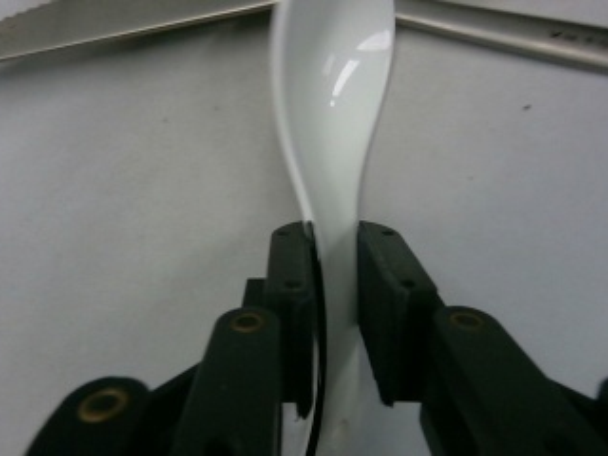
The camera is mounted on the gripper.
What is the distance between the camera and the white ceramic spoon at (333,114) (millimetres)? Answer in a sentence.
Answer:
The estimated depth of the white ceramic spoon at (333,114) from the camera is 117 mm.
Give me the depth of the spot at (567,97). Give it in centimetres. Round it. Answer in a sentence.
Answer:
From where the picture was taken, the spot at (567,97) is about 12 cm away.
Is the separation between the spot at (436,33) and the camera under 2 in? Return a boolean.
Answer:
false
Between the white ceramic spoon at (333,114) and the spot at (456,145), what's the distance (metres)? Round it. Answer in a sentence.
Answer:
In the real scene, the white ceramic spoon at (333,114) and the spot at (456,145) are separated by 0.04 m, point to point.
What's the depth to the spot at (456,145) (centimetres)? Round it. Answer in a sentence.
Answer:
The estimated depth of the spot at (456,145) from the camera is 12 cm.
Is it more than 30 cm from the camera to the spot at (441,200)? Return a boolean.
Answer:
false
